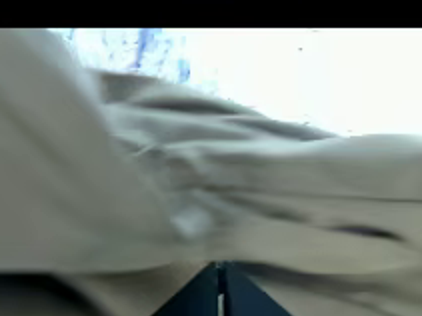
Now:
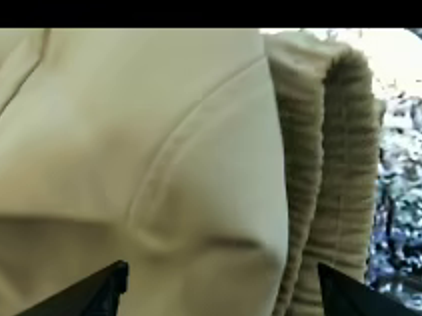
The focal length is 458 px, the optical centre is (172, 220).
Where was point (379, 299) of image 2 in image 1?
on the gripper
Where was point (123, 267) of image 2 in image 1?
on the gripper
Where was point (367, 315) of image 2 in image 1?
on the gripper
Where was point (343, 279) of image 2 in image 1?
on the gripper
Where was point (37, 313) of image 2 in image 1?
on the gripper
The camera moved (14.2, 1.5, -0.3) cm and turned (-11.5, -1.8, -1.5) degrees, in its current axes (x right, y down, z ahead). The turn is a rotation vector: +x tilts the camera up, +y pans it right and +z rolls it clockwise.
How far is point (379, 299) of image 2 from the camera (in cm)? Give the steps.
In image 1: it moves with the camera, so can't triangulate
Depth by eye ≈ 13.2 cm
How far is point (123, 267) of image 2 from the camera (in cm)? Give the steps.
In image 1: it moves with the camera, so can't triangulate
Depth by eye ≈ 16.3 cm
